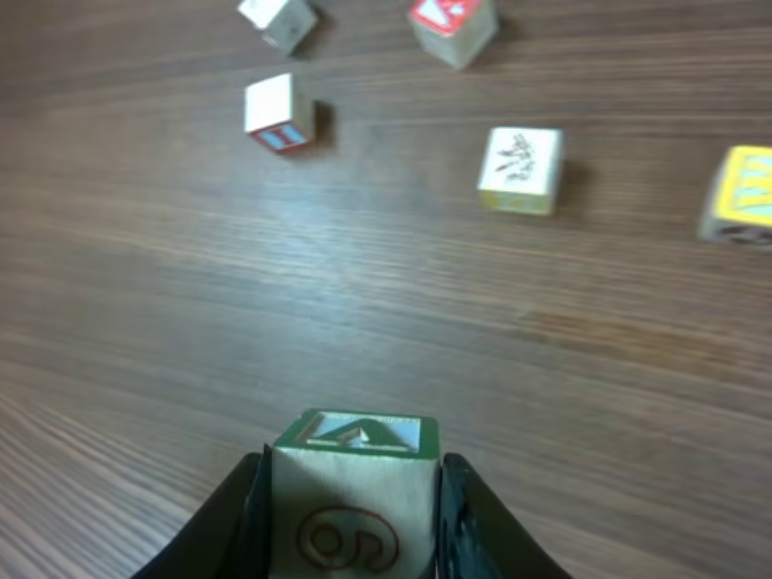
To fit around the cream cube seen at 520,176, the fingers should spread 1.3 in.
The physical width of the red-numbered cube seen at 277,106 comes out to 1.7 in.
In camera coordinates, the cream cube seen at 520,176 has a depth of 9.2 in.
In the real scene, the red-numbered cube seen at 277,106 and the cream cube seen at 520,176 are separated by 5.7 in, point to point.
